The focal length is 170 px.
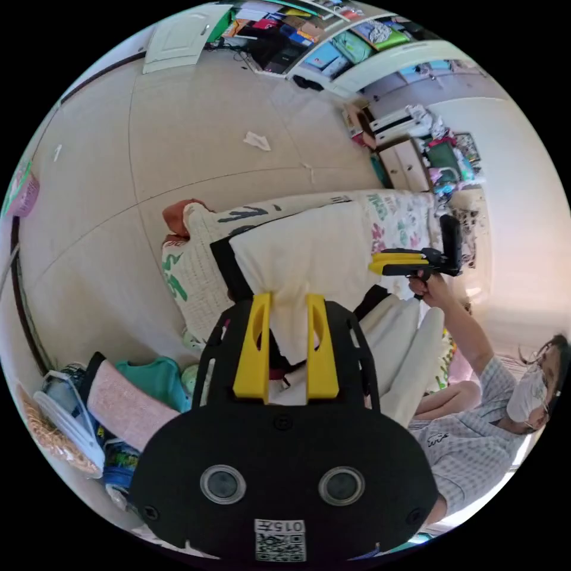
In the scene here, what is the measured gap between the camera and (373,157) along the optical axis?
1.421 metres

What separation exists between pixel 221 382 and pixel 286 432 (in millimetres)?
35

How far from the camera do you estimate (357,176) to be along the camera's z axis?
1201 millimetres

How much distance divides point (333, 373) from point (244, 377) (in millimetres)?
39

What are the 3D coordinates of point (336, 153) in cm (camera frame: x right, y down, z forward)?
(39.8, -114.0, 107.2)

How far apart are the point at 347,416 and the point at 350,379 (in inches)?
0.78

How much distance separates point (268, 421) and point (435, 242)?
1.486 metres

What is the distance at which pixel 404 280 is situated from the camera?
1.978 ft

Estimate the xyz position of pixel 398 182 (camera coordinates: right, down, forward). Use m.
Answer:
(1.204, -1.186, 1.360)

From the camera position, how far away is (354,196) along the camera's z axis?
426 millimetres

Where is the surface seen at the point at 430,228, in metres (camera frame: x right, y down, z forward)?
(1.092, -0.480, 0.950)

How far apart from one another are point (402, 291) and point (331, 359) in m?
0.698

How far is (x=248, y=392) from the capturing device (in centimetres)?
6.0

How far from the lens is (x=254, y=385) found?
62mm

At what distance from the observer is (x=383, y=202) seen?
526 mm

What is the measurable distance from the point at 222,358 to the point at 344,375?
0.185 ft

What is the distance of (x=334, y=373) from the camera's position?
6.7cm

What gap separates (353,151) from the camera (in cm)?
121.8
